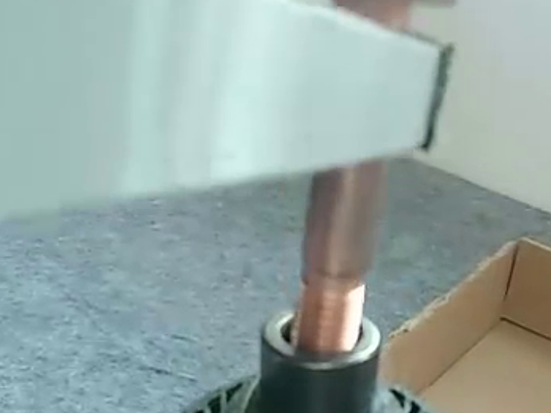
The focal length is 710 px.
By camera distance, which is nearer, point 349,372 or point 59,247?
point 349,372

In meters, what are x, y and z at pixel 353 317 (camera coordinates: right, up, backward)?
(0.011, -0.016, -0.102)

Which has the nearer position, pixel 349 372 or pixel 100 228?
pixel 349 372

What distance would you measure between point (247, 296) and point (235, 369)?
0.207 ft

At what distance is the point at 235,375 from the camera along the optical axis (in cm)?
34.4

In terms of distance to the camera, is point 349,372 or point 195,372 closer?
point 349,372

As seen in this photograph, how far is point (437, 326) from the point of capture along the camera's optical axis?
1.045 ft

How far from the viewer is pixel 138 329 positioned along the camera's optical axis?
0.377 metres

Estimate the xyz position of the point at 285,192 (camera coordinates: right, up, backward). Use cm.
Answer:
(0.8, 1.0, -52.4)

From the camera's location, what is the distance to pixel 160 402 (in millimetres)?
329

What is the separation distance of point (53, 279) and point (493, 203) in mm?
305

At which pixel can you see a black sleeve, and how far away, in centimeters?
(320, 410), 10.2 centimeters

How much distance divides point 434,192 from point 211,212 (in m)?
0.168

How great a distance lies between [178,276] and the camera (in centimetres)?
42.3

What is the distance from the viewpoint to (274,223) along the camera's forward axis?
0.482 metres

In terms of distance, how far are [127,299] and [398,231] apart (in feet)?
0.600

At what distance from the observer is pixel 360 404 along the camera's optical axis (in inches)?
4.11

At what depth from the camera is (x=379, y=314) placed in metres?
0.390
